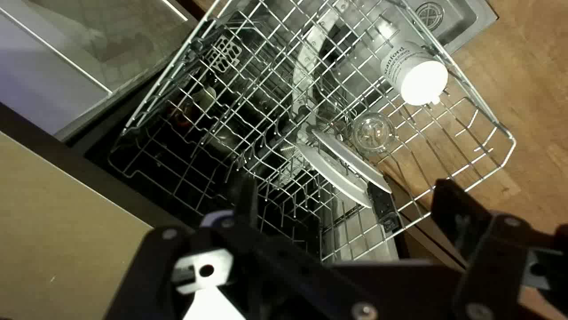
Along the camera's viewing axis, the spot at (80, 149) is 55.4 cm out.
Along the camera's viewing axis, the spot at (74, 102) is 53.8 cm out.
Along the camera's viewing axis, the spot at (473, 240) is 12.8 cm out.
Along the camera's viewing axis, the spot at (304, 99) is 71.3 cm out.
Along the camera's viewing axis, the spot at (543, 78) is 120.0 cm out.
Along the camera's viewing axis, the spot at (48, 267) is 51.0 cm out.
